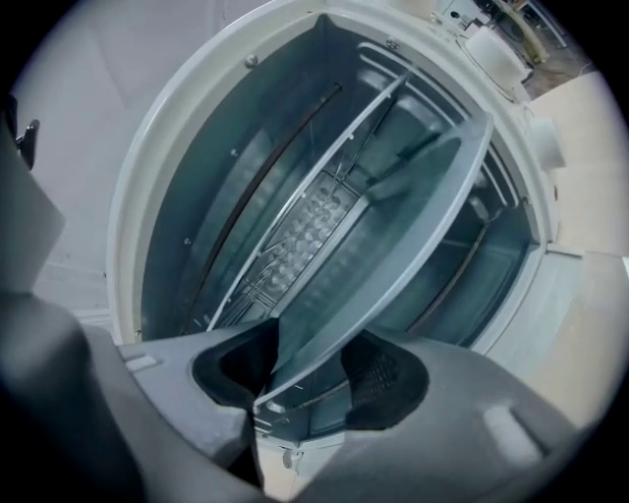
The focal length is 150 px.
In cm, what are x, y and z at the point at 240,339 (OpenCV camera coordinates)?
(-3.2, 4.1, 5.8)

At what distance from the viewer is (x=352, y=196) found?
0.27 metres

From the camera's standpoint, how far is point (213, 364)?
40mm

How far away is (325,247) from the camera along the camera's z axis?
28.3cm

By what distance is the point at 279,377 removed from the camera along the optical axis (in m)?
0.07

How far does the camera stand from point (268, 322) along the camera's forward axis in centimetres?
8.2

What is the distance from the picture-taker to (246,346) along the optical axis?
2.24 inches

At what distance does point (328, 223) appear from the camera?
0.908 ft

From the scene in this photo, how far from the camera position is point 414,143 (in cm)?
8.9

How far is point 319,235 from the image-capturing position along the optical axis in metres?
0.28
